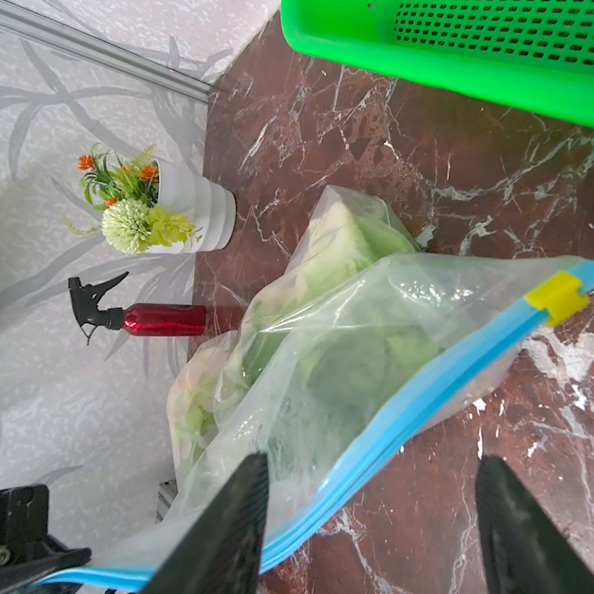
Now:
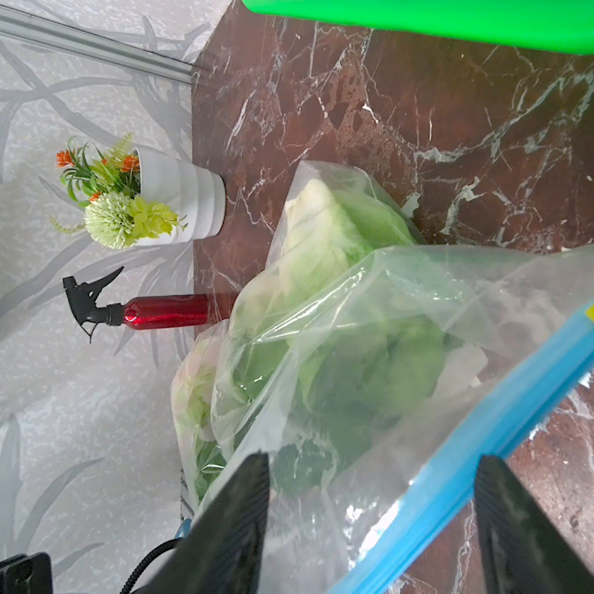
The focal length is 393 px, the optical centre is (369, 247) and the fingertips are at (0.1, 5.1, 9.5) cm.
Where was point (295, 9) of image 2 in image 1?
[334, 55]
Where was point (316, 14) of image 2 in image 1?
[353, 62]
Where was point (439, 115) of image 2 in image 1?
[457, 158]
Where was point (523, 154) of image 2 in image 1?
[533, 200]
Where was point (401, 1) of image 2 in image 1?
[431, 62]
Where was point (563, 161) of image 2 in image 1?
[569, 209]
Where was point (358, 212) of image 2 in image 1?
[374, 235]
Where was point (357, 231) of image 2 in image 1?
[369, 249]
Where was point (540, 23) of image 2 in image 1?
[554, 98]
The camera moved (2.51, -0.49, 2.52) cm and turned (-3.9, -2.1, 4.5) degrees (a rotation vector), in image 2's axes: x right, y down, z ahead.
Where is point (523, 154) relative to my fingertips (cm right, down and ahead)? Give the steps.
In image 1: (533, 200)
Lens distortion: small
Without the rotation = (533, 200) rotated by (3.9, 2.1, -4.5) degrees = (547, 158)
Parallax in x = 547 - 523 = 24 px
Pixels from centre = 547 - 369 = 178 px
Depth = (focal length * move right - pixels from centre * move ahead) / parallax = (393 * 2.51 - 178 * 2.52) / 24 = (986.43 - 448.56) / 24 = 537.87 / 24 = 22.4 cm
Right of the camera ~ 8.8 cm
Down from the camera ~ -5.0 cm
Offset = (right, down, depth) - fingertips = (8.8, -5.0, 22.4) - (0.1, 5.1, 9.5) = (8.7, -10.1, 12.9) cm
Would the fingertips close on that exact spot? no
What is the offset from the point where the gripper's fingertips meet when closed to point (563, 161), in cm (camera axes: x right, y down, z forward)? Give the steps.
In image 1: (569, 209)
Lens distortion: small
Without the rotation = (569, 209) rotated by (3.9, 2.1, -4.5) degrees = (585, 164)
Parallax in x = 585 - 563 = 22 px
Pixels from centre = 585 - 369 = 216 px
Depth = (focal length * move right - pixels from centre * move ahead) / parallax = (393 * 2.51 - 216 * 2.52) / 22 = (986.43 - 544.32) / 22 = 442.11 / 22 = 20.1 cm
Right of the camera ~ 10.0 cm
Down from the camera ~ -4.1 cm
Offset = (right, down, depth) - fingertips = (10.0, -4.1, 20.1) - (0.1, 5.1, 9.5) = (9.9, -9.2, 10.6) cm
Would the fingertips close on that exact spot? no
